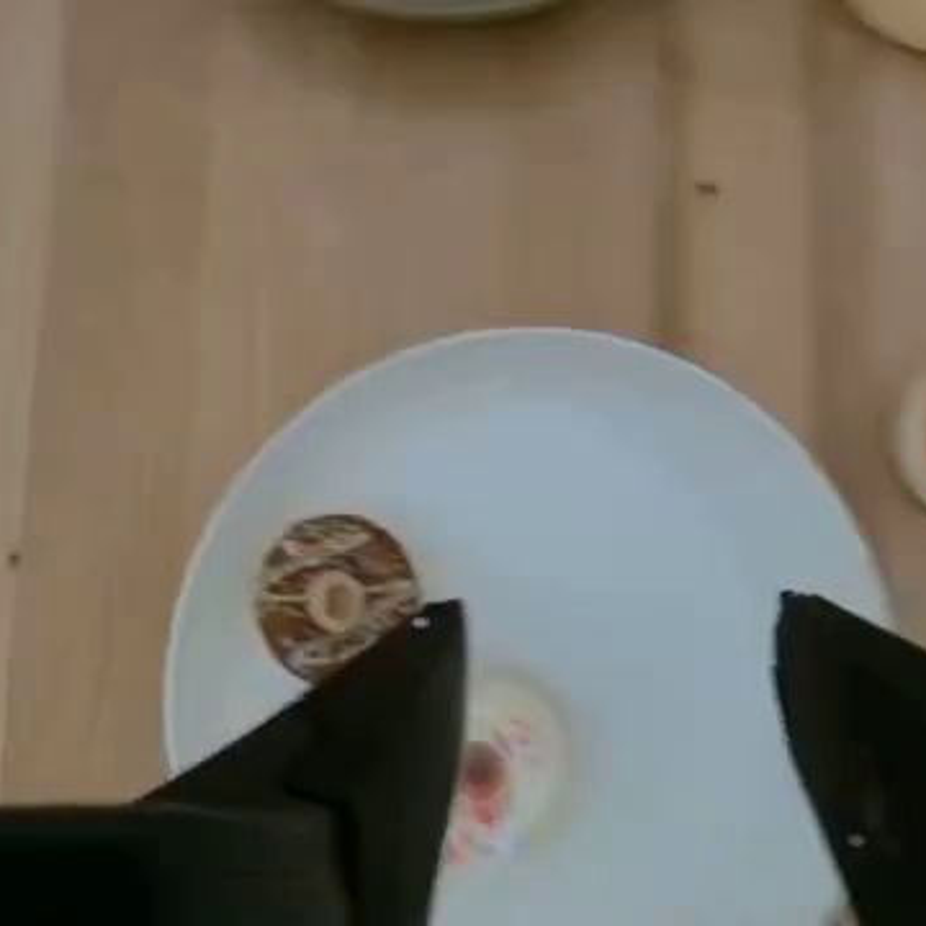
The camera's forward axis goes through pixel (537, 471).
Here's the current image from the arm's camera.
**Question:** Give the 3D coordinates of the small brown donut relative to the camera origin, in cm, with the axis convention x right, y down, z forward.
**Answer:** (-5.3, 3.3, 22.4)

